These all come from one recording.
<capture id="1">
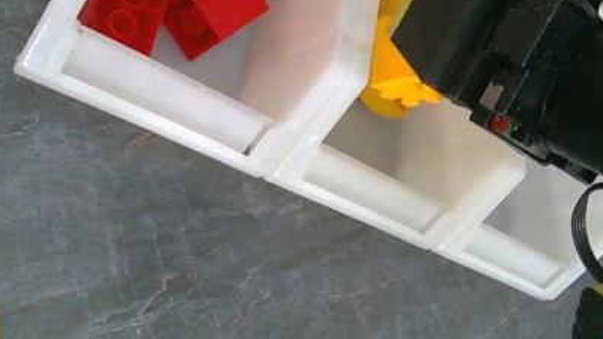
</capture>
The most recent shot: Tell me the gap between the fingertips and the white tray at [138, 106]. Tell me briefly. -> About 6.5 in straight-line.
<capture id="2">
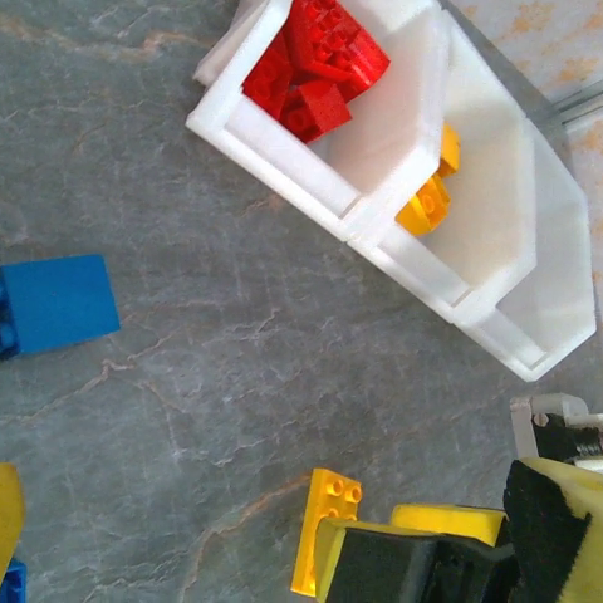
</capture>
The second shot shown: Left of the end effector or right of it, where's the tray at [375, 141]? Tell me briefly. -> The answer is right.
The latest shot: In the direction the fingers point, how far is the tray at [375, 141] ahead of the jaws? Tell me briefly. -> About 10.0 in, forward only.
